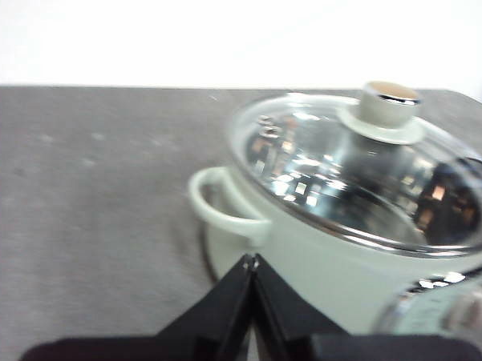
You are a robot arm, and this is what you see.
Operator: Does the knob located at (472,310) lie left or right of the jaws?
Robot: Right.
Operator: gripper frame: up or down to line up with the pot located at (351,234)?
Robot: Down.
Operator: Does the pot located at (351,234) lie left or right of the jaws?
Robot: Right.
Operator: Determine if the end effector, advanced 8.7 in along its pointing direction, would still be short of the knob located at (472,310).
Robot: No.
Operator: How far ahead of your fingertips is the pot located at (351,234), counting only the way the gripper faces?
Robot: 8.3 cm.
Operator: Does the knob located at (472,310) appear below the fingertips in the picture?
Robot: Yes.
